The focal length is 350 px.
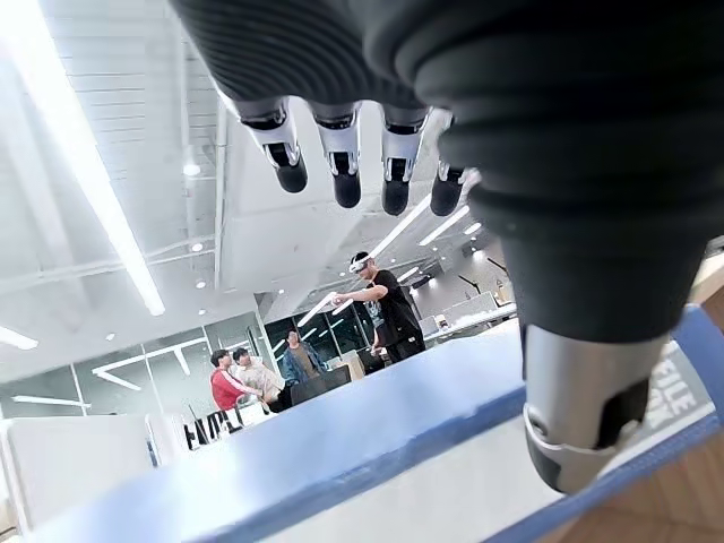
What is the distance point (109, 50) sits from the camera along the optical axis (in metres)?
1.670

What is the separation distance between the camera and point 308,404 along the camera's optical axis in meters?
0.176

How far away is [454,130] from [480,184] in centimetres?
1.1

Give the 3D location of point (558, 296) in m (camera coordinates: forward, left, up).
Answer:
(0.069, -0.037, -0.001)

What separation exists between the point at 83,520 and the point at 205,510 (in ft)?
0.184

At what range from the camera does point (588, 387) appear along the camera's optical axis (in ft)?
0.253

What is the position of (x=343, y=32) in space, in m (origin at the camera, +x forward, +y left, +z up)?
(0.065, 0.005, 0.047)

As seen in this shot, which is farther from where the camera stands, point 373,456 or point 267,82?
point 373,456

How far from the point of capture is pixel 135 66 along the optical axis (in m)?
1.786

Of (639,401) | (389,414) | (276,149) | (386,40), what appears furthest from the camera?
(276,149)

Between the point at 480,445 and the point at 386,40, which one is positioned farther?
the point at 480,445

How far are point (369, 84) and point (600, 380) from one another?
0.082 metres

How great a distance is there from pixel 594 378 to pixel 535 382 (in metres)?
0.013

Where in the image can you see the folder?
(339, 451)

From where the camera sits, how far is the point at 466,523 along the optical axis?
110 mm

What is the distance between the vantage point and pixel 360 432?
0.126 meters

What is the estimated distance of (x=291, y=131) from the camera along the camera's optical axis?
0.149 m

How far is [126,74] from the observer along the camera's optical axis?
1.803 m
